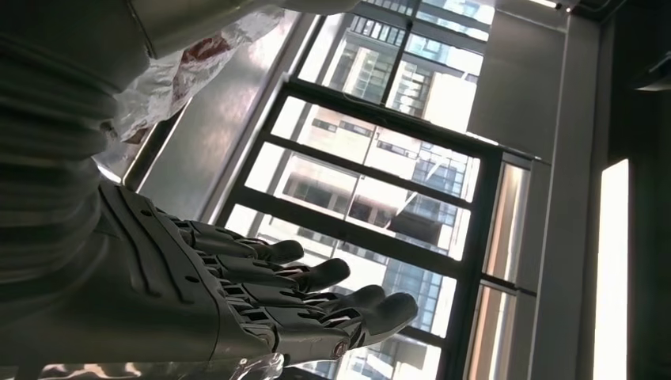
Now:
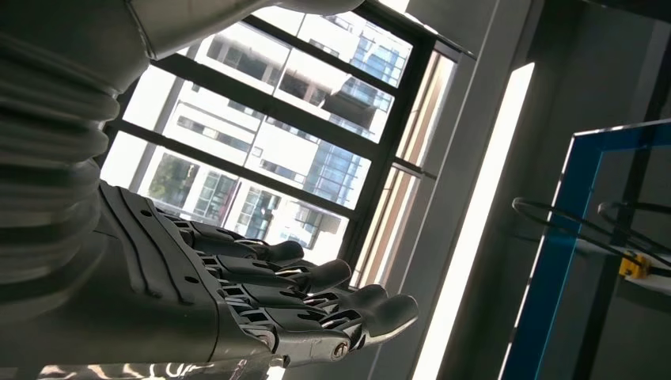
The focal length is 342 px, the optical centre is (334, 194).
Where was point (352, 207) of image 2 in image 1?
[441, 333]
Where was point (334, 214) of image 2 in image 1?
[419, 342]
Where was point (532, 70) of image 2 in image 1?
[628, 167]
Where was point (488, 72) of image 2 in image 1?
[567, 175]
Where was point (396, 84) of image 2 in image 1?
[465, 197]
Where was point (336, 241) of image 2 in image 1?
[428, 375]
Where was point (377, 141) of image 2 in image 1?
[458, 257]
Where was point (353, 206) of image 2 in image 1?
[442, 333]
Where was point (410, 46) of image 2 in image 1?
[475, 160]
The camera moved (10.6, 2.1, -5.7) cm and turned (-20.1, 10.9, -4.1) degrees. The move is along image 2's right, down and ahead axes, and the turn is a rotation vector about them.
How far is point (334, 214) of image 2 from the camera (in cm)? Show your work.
In image 1: (419, 342)
Lens distortion: small
Without the rotation = (419, 342) rotated by (20.1, -10.9, 4.1) degrees = (342, 214)
Disparity in x = 342 - 334 = 8 px, too small to triangulate
Depth by eye ≈ 363.2 cm
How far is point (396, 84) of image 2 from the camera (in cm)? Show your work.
In image 1: (465, 197)
Lens distortion: small
Without the rotation = (465, 197) rotated by (20.1, -10.9, 4.1) degrees = (403, 83)
Disparity in x = 403 - 396 = 7 px, too small to triangulate
Depth by eye ≈ 373.7 cm
